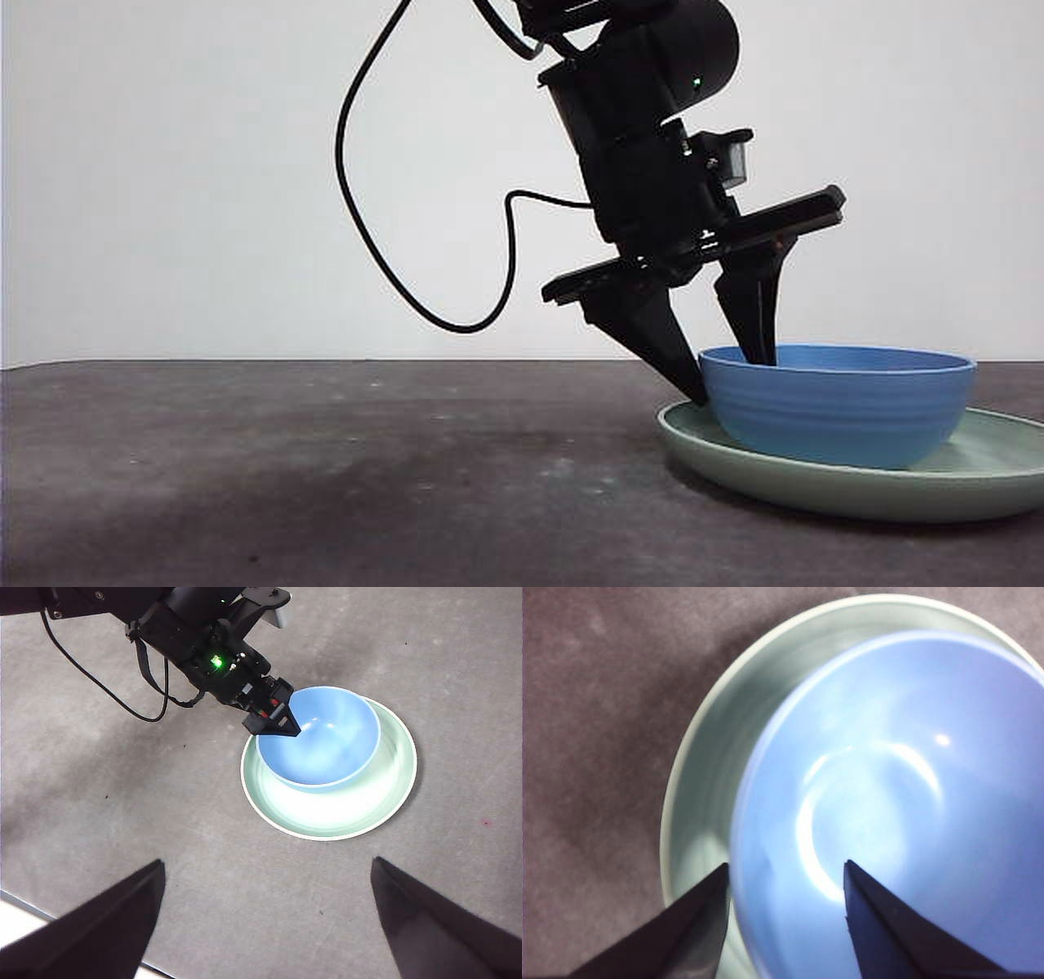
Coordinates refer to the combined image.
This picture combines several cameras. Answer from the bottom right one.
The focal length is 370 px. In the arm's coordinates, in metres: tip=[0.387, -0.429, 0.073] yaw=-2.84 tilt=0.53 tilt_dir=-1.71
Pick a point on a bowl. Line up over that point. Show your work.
Bowl: at (888, 791)
Where the gripper would land: (780, 866)
Error right in the picture ≈ 0.052 m
Error up in the picture ≈ 0.030 m
Picture right, in the arm's axes = (cos(yaw), sin(yaw)) = (cos(-2.84), sin(-2.84)) = (-0.955, -0.297)
Picture up, in the arm's axes = (-sin(yaw), cos(yaw)) = (0.297, -0.955)
Move = error right · picture right + error up · picture up = 0.052 · (-0.955, -0.297) + 0.030 · (0.297, -0.955) = (-0.041, -0.044) m
Goal = tip + move = (0.387, -0.429) + (-0.041, -0.044) = (0.346, -0.473) m
Distance to move = √((-0.041)² + (-0.044)²) = 0.060 m
Already lined up (within 0.02 m)? 0.060 ≥ 0.02, so no
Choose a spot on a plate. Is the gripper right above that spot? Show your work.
Plate: at (705, 783)
Where the gripper would land: (780, 866)
Error right in the picture ≈ -0.029 m
Error up in the picture ≈ 0.032 m
Picture right, in the arm's axes = (cos(yaw), sin(yaw)) = (cos(-2.84), sin(-2.84)) = (-0.955, -0.297)
Picture up, in the arm's axes = (-sin(yaw), cos(yaw)) = (0.297, -0.955)
Move = error right · picture right + error up · picture up = -0.029 · (-0.955, -0.297) + 0.032 · (0.297, -0.955) = (0.037, -0.022) m
Goal = tip + move = (0.387, -0.429) + (0.037, -0.022) = (0.424, -0.451) m
Distance to move = √(0.037² + (-0.022)²) = 0.043 m
Lined up (within 0.02 m)? 0.043 ≥ 0.02, so no
